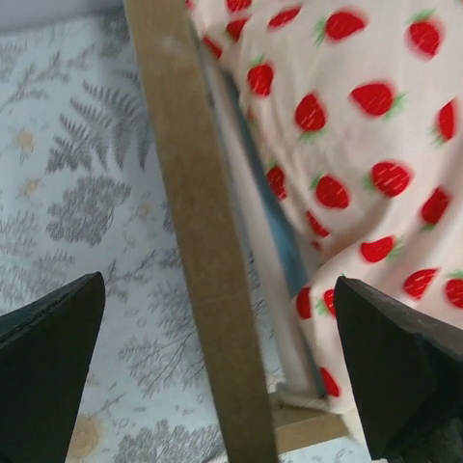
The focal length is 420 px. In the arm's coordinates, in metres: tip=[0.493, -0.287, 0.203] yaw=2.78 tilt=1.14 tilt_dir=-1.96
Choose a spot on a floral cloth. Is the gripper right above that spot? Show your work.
Floral cloth: at (438, 110)
Going straight down, the gripper lands at: (218, 294)
Gap right in the picture ~ 0.091 m
Gap up in the picture ~ 0.074 m
Picture right, in the arm's axes = (cos(yaw), sin(yaw)) = (cos(2.78), sin(2.78)) = (-0.935, 0.354)
Picture up, in the arm's axes = (-sin(yaw), cos(yaw)) = (-0.354, -0.935)
Move = gap right * picture right + gap up * picture up = 0.091 * (-0.935, 0.354) + 0.074 * (-0.354, -0.935) = (-0.111, -0.037) m
Goal = tip + move = (0.493, -0.287) + (-0.111, -0.037) = (0.382, -0.324) m
Length of the move = sqrt((-0.111)**2 + (-0.037)**2) = 0.117 m
Lined up (within 0.02 m)? 0.117 >= 0.02, so no
